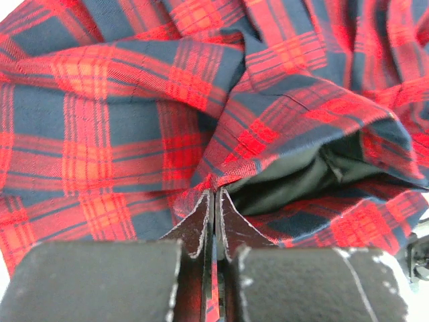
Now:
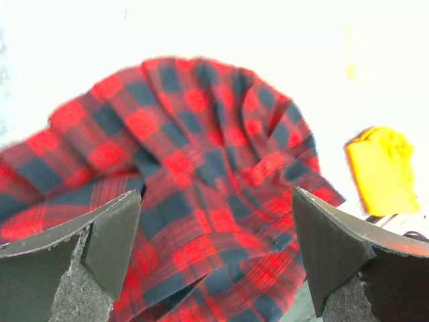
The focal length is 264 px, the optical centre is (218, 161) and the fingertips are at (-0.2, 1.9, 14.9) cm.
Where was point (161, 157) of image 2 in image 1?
[270, 37]
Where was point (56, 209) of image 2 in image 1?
[128, 56]
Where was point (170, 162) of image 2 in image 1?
[280, 47]
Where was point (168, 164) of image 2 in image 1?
[277, 48]
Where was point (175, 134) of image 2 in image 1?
[297, 11]
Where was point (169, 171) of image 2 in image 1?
[277, 57]
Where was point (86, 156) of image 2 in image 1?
[170, 9]
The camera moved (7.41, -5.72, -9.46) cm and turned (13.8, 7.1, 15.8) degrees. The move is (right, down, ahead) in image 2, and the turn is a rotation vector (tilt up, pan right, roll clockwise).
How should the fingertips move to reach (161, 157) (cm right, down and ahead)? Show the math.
Match in image 1: (270, 37)
Lens distortion: small
With the camera's turn undone = (270, 37) rotated by (-13.8, -7.1, -15.8) degrees = (210, 104)
Disparity in y = 104 - 157 = -53 px
Pixels from centre = 104 - 161 = -57 px
Depth = (focal length * move down - pixels from centre * move ahead) / disparity = (264 * (-5.72) - (-57) * (-9.46)) / (-53) = (-1510.08 - 539.22) / (-53) = -2049.3 / (-53) = 38.7 cm
Right of the camera = (x - centre x) * depth / focal length = (161 - 218) * 38.7 / 264 = -8.4 cm
Down from the camera = (y - centre y) * depth / focal length = (157 - 161) * 38.7 / 264 = -0.6 cm
Offset = (right, down, depth) - fingertips = (-8.4, -0.6, 38.7) - (-0.2, 1.9, 14.9) = (-8.2, -2.5, 23.8) cm
Between the fingers? no
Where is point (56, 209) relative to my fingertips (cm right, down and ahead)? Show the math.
Match in image 1: (128, 56)
Lens distortion: small
With the camera's turn undone = (128, 56) rotated by (-13.8, -7.1, -15.8) degrees = (79, 152)
Disparity in y = 152 - 209 = -57 px
Pixels from centre = 152 - 161 = -9 px
Depth = (focal length * move down - pixels from centre * move ahead) / disparity = (264 * (-5.72) - (-9) * (-9.46)) / (-57) = (-1510.08 - 85.14) / (-57) = -1595.22 / (-57) = 28.0 cm
Right of the camera ~ -17.4 cm
Down from the camera ~ 5.1 cm
Offset = (right, down, depth) - fingertips = (-17.4, 5.1, 28.0) - (-0.2, 1.9, 14.9) = (-17.2, 3.2, 13.1) cm
Between the fingers? no
